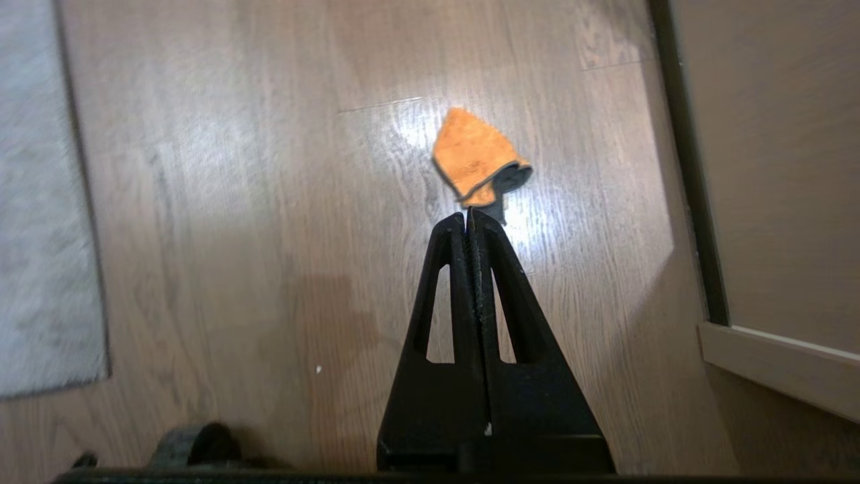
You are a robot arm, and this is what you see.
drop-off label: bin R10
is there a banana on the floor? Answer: No, no banana there.
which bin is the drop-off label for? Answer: The drop-off label is for bin R10.
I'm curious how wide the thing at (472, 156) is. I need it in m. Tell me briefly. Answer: 0.149 m, roughly.
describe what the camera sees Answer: A black two-fingered gripper points down at a wood-look floor with a crumpled orange and dark grey item on it, a light grey rug to the left and a wooden panel to the right.
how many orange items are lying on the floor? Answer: There is one orange item on the floor.
